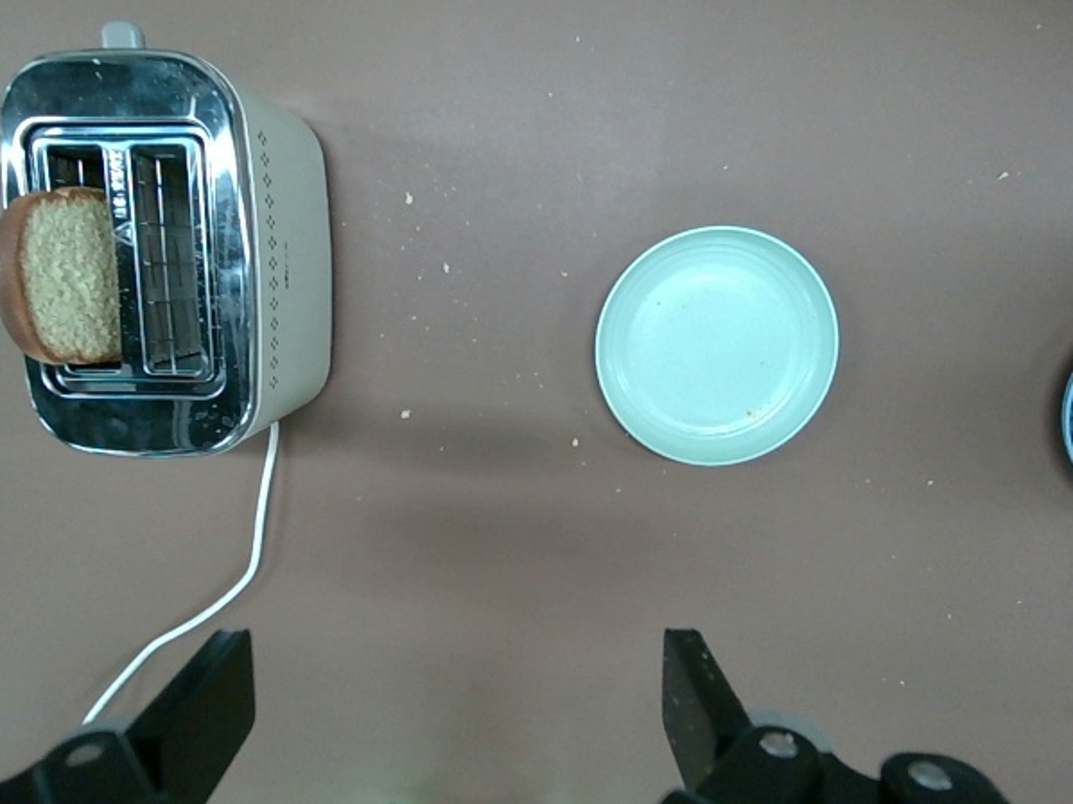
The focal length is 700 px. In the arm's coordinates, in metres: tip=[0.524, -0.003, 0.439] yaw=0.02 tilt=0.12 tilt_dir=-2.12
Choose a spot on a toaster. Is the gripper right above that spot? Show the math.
Toaster: at (209, 174)
Where the gripper would land: (526, 355)
Gap right in the image ≈ -0.179 m
Gap up in the image ≈ 0.139 m
Image right, in the arm's axes = (cos(yaw), sin(yaw)) = (cos(0.02), sin(0.02)) = (1.000, 0.020)
Image up, in the arm's axes = (-sin(yaw), cos(yaw)) = (-0.020, 1.000)
Move = gap right * image right + gap up * image up = -0.179 * (1.000, 0.020) + 0.139 * (-0.020, 1.000) = (-0.182, 0.135) m
New position = tip + move = (0.524, -0.003) + (-0.182, 0.135) = (0.342, 0.132) m
Length of the move = sqrt((-0.182)^2 + 0.135^2) = 0.227 m
Lined up (within 0.02 m)? 0.227 >= 0.02, so no
